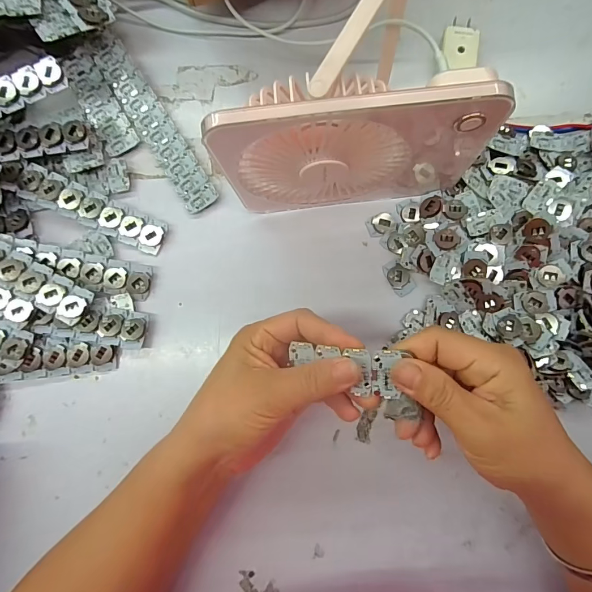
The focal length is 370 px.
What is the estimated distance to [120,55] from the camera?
0.35m

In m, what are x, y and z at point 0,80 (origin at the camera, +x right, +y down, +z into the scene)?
(-0.226, -0.167, 0.303)

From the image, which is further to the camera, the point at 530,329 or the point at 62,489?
the point at 62,489

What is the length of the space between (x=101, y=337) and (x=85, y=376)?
40mm

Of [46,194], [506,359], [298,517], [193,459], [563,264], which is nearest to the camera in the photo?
[506,359]

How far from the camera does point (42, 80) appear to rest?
304 millimetres

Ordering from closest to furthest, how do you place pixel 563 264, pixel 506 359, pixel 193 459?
pixel 506 359
pixel 193 459
pixel 563 264

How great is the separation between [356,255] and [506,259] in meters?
0.12

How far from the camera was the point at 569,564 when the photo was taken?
0.23 meters

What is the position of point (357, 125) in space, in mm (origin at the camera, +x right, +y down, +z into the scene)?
(42, -114, 243)

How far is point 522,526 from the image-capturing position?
0.28 meters

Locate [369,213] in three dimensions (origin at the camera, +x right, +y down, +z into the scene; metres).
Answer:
(0.065, -0.073, 0.319)

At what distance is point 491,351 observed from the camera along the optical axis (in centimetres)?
20.5

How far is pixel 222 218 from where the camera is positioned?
33.3cm

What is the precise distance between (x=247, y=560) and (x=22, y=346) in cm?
24.1

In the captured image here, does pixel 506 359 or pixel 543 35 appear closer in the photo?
pixel 506 359

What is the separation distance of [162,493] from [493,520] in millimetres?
243

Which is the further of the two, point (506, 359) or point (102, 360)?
point (102, 360)

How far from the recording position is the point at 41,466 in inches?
12.72

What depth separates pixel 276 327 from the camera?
24.7 centimetres

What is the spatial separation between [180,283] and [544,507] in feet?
1.00

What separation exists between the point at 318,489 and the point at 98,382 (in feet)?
0.65

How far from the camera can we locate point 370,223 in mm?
317
